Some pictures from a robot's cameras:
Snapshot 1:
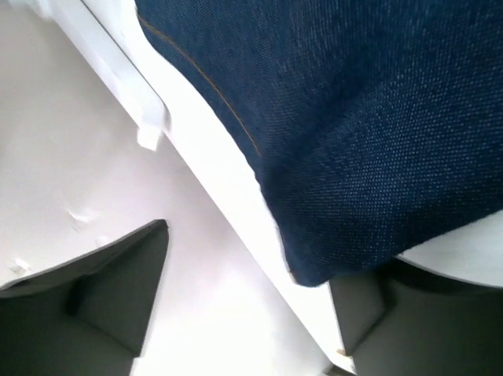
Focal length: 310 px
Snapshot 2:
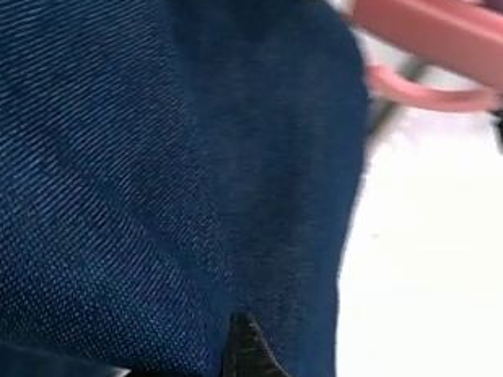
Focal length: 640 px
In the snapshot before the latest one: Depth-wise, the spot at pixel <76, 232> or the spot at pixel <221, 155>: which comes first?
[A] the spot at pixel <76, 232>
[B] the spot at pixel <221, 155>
[B] the spot at pixel <221, 155>
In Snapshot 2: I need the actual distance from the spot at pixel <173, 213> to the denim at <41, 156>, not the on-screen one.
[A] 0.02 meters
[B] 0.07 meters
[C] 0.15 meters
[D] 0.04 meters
[D] 0.04 meters
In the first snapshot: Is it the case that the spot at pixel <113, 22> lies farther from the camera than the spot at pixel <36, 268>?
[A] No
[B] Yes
[A] No
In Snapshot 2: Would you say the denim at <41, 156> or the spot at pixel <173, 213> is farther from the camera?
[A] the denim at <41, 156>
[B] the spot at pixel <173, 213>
[B] the spot at pixel <173, 213>
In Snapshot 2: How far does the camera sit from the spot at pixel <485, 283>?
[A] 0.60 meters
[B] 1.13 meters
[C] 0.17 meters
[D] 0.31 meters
[A] 0.60 meters
